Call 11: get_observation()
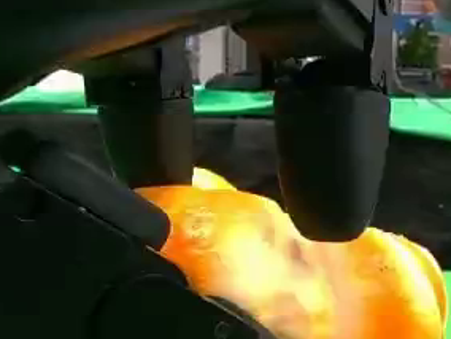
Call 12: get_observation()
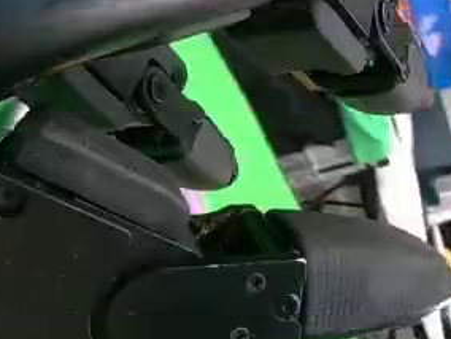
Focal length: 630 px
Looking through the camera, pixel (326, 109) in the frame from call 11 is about 130 mm away.
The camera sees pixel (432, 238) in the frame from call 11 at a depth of 849 mm.
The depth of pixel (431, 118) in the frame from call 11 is 859 mm.
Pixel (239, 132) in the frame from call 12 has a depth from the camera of 634 mm.
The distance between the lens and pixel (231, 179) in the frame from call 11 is 913 mm.
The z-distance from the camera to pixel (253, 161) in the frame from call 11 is 896 mm.
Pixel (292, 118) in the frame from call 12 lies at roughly 1081 mm from the camera.
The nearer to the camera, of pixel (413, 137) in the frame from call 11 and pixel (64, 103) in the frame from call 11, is pixel (413, 137) in the frame from call 11.
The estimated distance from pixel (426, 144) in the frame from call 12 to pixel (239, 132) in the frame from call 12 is 1353 mm.
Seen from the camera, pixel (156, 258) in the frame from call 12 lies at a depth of 97 mm.
